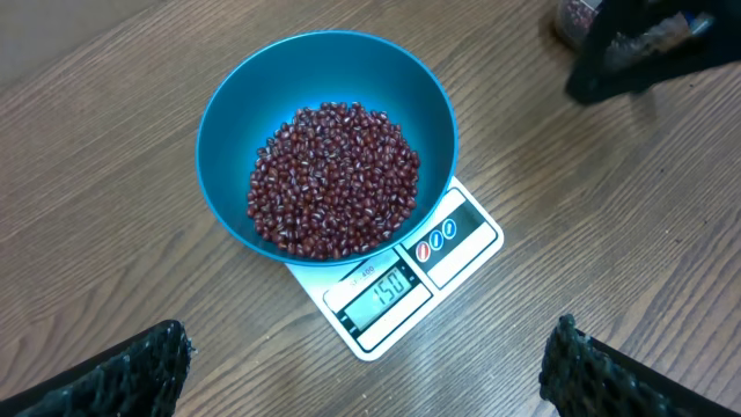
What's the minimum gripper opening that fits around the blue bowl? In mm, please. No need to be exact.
167mm
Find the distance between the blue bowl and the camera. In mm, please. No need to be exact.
290mm
